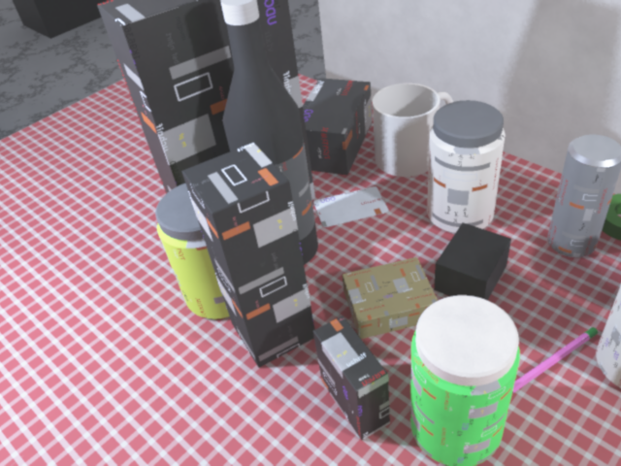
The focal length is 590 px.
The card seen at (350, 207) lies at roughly 74.7 cm from the camera.
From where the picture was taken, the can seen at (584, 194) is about 58.0 cm away.
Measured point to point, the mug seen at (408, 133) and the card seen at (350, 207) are 11.8 cm apart.
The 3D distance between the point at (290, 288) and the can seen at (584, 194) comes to 31.1 cm.
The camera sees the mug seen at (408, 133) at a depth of 73.4 cm.
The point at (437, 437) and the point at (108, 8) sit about 47.4 cm from each other.
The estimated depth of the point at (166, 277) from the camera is 69.5 cm.
